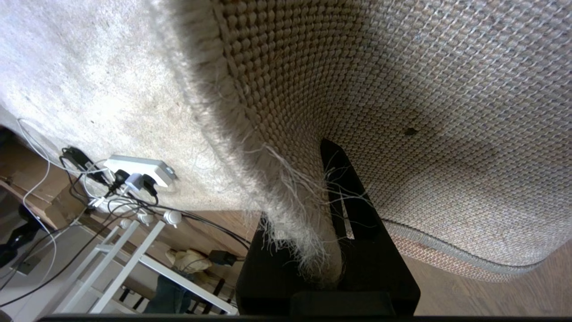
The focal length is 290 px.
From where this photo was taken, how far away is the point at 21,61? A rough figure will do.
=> 522 millimetres
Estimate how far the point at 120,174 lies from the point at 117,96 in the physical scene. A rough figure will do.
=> 262 millimetres
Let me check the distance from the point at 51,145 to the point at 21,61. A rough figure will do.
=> 408 millimetres
